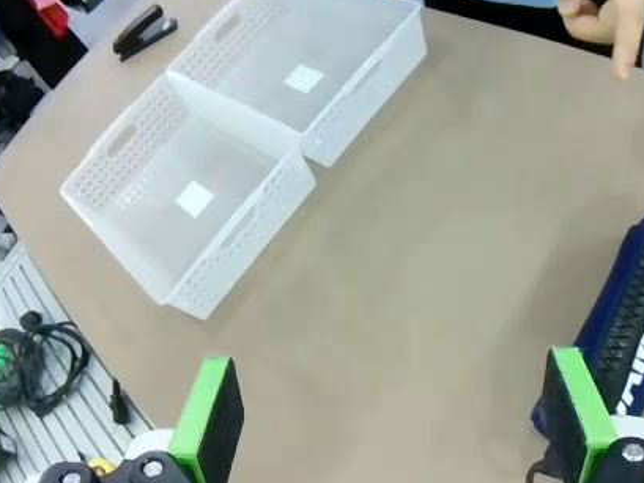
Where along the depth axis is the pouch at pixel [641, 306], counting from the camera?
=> 33.7 cm
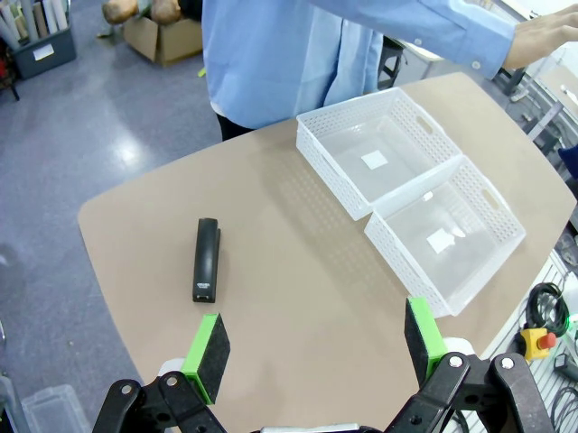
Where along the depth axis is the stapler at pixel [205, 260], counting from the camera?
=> 43.7 cm
